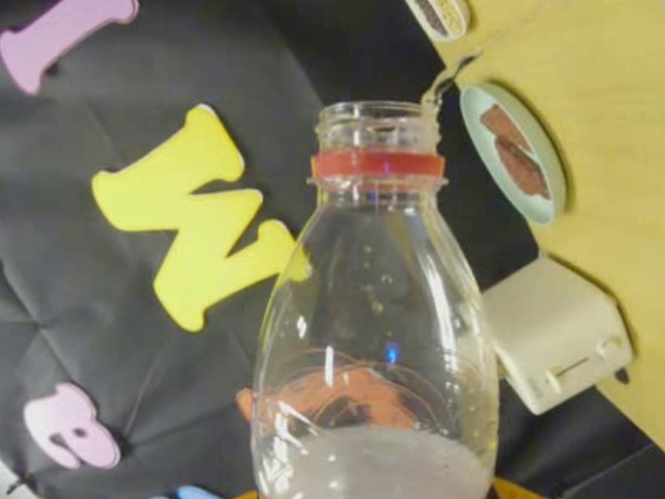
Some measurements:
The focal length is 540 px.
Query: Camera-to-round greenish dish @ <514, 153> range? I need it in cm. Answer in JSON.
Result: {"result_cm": 58.4}
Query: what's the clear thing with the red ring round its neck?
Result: a plastic bottle
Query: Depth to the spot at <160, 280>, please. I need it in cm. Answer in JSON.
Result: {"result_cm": 89.5}
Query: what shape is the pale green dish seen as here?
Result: It looks like an oval.
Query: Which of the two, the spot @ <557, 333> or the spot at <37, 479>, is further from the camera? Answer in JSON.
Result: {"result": "spot at <37, 479>"}
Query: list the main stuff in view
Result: clear bottle, foam letters, toy toaster, green dish, black sheet, yellowish tabletop
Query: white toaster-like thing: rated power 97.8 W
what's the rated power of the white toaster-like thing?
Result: 97.8 W
